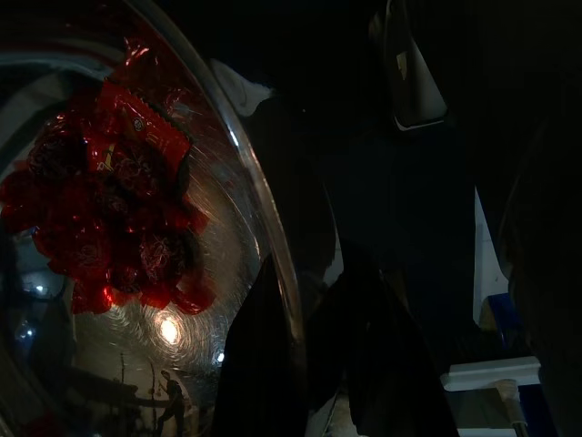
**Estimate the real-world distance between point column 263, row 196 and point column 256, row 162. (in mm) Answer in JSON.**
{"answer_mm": 6}

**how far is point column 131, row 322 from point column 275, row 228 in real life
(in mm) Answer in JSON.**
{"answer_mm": 121}

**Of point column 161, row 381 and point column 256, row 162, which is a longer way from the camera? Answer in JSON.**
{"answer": "point column 161, row 381"}

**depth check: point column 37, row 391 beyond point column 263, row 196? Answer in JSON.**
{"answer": true}

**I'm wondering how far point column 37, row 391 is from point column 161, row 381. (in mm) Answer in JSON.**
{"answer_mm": 57}

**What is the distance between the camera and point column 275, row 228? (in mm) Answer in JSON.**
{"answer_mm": 63}

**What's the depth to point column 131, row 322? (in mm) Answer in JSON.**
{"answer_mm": 155}

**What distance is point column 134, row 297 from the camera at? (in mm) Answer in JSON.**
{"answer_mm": 149}

